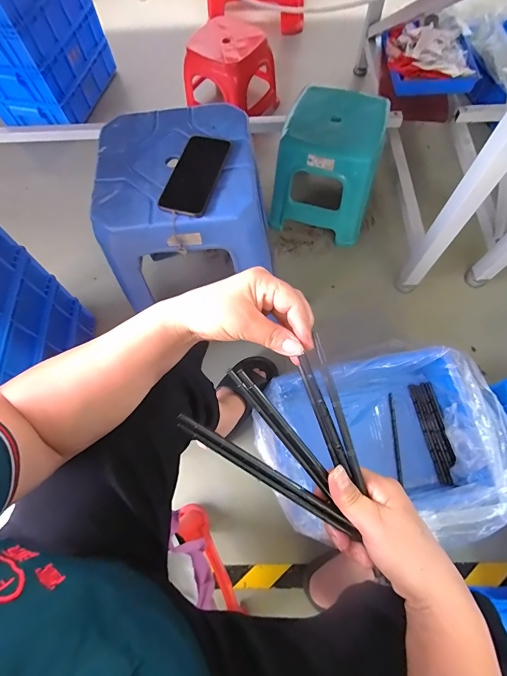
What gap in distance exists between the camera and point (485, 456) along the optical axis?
0.66m

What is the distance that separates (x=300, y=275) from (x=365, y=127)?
394 millimetres

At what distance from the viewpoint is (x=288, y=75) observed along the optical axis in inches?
56.04

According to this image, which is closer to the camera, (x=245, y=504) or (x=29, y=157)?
(x=245, y=504)

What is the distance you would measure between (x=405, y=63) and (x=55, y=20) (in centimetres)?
108.9

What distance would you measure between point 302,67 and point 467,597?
69.47 inches

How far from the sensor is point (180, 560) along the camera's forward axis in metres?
0.51

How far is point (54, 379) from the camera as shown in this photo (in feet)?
1.06

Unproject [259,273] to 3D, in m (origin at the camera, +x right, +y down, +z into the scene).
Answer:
(0.006, -0.058, 0.305)

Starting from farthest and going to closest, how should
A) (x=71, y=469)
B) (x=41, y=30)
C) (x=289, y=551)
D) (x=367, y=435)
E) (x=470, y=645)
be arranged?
(x=41, y=30) > (x=367, y=435) > (x=289, y=551) > (x=71, y=469) > (x=470, y=645)

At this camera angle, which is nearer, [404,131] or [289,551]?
[289,551]

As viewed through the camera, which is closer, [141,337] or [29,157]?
[141,337]

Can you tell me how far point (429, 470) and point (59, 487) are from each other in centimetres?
75.3

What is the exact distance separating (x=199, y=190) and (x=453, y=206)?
0.50 m

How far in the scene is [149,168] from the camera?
596mm

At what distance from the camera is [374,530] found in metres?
0.27

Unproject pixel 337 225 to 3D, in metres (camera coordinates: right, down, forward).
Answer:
(0.239, -0.318, 0.958)

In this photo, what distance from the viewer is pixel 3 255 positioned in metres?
0.63

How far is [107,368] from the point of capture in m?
0.31

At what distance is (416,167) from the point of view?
1231 mm

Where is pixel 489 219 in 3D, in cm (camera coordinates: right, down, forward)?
(58.7, -29.5, 84.1)

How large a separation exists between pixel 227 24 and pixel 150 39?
0.41 metres

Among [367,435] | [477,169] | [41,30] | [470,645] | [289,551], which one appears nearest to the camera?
[470,645]
